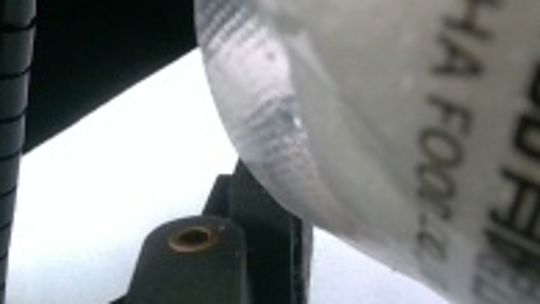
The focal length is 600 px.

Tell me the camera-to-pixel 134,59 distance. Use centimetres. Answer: 39.0 cm from the camera.
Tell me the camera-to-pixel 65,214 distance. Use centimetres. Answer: Approximately 32.5 cm.
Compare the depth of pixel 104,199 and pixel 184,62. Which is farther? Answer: My answer is pixel 184,62.
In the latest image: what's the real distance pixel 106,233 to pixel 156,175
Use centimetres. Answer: Somewhere around 3.6 cm.
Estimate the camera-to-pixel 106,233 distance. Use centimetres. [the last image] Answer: 30.4 cm.
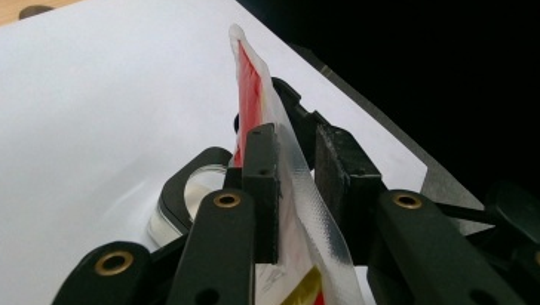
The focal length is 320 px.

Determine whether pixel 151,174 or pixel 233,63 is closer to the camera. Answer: Pixel 151,174, by the look of it.
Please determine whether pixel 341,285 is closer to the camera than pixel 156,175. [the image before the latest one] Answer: Yes
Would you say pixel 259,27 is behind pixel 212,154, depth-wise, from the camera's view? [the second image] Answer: Yes
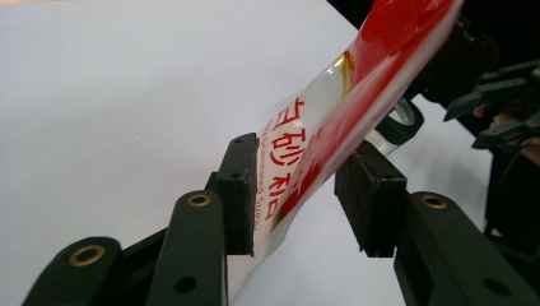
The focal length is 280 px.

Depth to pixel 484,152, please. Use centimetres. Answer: Roughly 51.4 cm.
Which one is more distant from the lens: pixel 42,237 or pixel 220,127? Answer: Pixel 220,127 sits farther back.
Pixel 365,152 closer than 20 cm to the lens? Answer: Yes
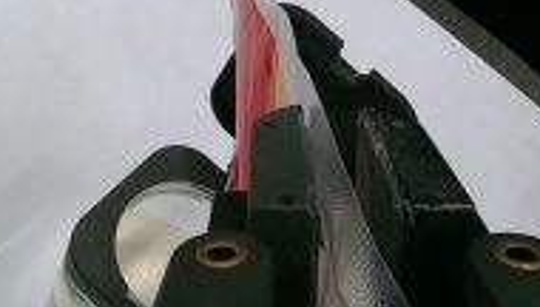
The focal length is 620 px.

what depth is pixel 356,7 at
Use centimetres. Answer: 46.8 cm, roughly.
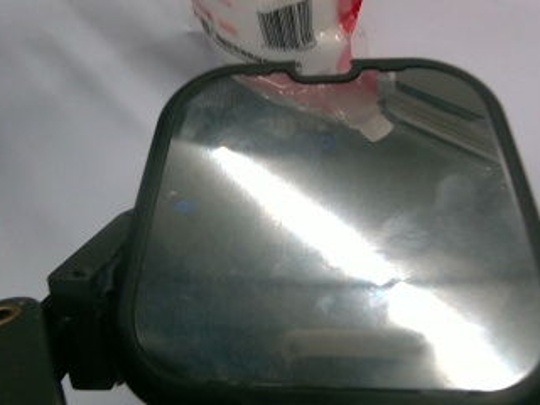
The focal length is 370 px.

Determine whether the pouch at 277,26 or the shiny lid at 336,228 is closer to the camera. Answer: The shiny lid is nearer the lens.
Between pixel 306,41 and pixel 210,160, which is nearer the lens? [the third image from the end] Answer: It's pixel 210,160.
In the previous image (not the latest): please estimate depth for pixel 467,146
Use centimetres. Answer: Somewhere near 44.5 cm.
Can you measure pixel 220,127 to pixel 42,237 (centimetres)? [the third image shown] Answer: Close to 15.6 cm.
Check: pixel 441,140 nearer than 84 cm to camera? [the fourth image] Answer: Yes
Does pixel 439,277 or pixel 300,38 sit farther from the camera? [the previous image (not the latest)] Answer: Farther: pixel 300,38
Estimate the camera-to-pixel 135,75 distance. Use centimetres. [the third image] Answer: 25.7 cm or so.
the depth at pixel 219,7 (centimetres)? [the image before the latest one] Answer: 41.3 cm, roughly.
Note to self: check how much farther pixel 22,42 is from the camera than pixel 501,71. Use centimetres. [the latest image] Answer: 5.0 cm farther.
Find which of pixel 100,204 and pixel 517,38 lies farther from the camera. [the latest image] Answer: Pixel 517,38 is further.
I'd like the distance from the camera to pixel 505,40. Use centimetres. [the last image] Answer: That's 20.6 cm.
